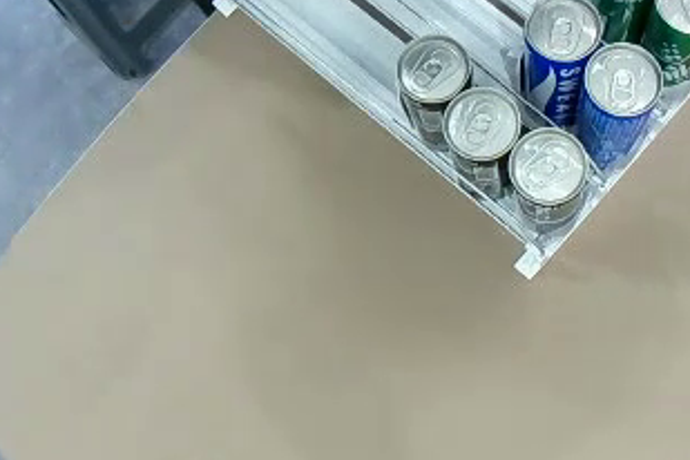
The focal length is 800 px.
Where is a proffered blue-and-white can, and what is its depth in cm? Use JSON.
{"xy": [566, 27], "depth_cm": 51.6}
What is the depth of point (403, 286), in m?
0.637
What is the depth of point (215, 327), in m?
0.645
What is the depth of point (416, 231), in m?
0.644
